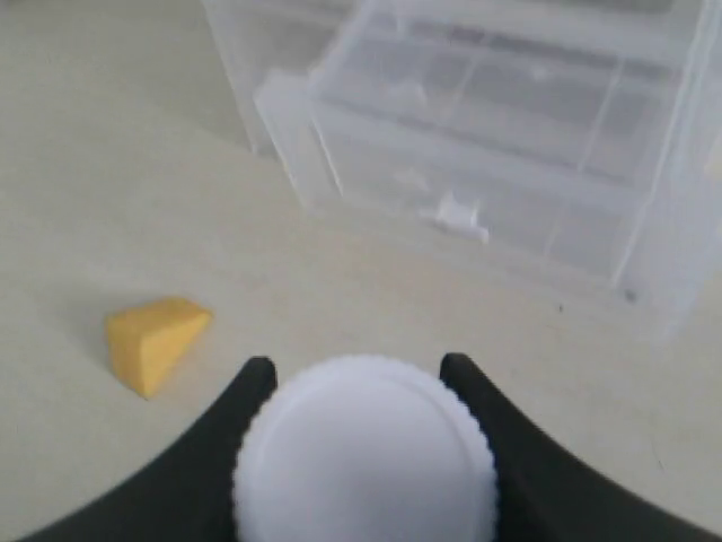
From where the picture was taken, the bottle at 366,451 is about 7.9 centimeters away.
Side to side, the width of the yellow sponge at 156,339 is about 5.3 centimeters.
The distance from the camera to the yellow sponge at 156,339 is 36.9 centimeters.
